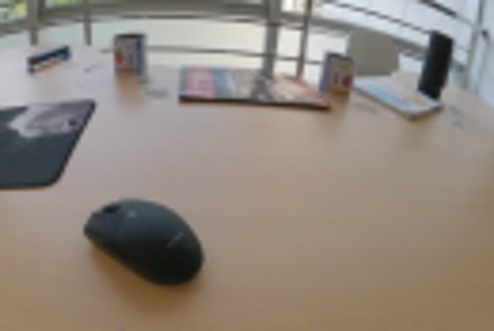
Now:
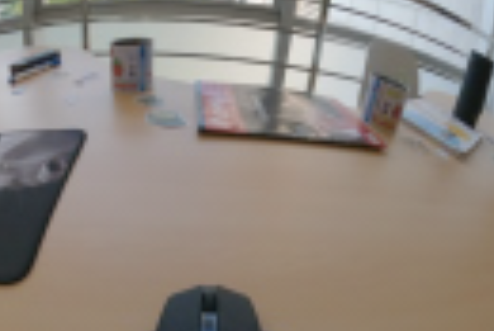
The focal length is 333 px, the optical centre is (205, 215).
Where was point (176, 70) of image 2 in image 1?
[170, 59]
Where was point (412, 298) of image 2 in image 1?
[331, 197]
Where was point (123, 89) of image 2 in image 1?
[123, 72]
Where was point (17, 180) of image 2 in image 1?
[46, 132]
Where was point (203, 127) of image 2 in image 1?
[182, 95]
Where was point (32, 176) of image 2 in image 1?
[57, 129]
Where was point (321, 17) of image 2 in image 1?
[306, 10]
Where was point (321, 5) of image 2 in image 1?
[306, 0]
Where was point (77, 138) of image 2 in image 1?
[89, 106]
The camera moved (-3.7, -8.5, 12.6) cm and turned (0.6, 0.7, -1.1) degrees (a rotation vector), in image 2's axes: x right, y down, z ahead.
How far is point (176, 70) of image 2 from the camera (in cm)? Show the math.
Same point in image 1: (170, 59)
Lens distortion: too large to triangulate
Estimated depth ~ 178.1 cm
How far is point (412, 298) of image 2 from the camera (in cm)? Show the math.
Same point in image 1: (331, 197)
Lens distortion: too large to triangulate
Estimated depth ~ 23.7 cm
